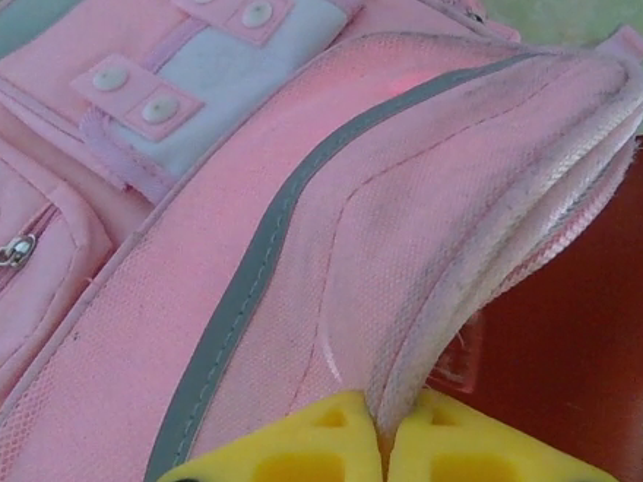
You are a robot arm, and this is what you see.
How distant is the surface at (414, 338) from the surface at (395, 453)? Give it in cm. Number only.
1.8
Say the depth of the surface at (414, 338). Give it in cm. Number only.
8.5
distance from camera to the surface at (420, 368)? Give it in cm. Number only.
8.4
